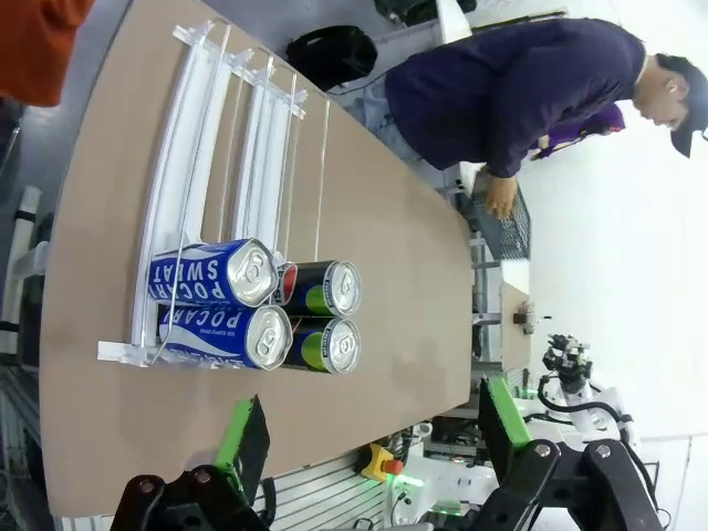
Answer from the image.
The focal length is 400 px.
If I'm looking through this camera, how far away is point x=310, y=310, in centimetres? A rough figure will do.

~39cm

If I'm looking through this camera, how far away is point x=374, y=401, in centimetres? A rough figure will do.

~72cm

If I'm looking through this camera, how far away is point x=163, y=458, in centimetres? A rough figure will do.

~35cm

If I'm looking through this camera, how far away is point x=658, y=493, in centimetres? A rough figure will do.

~313cm

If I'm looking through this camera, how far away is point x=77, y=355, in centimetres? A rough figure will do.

~29cm

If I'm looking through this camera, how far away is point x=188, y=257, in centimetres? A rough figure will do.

~31cm

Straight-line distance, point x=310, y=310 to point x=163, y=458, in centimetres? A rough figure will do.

~22cm

